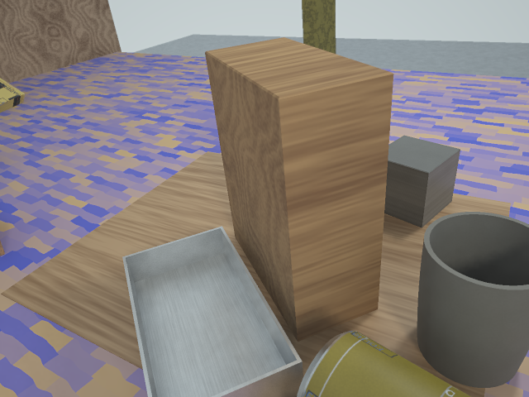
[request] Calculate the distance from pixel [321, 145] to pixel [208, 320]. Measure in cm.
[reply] 14.6
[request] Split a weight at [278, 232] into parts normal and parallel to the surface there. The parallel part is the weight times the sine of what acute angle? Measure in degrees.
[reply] 90
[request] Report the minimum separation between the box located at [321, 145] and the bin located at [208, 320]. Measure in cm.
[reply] 1.1
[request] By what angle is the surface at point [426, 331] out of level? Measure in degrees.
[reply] 86
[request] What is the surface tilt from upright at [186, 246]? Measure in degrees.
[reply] 0
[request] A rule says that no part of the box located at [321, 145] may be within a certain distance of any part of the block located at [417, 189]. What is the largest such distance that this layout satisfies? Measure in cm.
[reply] 6.4
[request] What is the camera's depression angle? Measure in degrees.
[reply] 31
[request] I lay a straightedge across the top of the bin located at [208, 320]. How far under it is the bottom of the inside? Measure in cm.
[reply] 2.4
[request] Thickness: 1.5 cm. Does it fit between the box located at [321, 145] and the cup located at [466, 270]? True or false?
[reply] True.
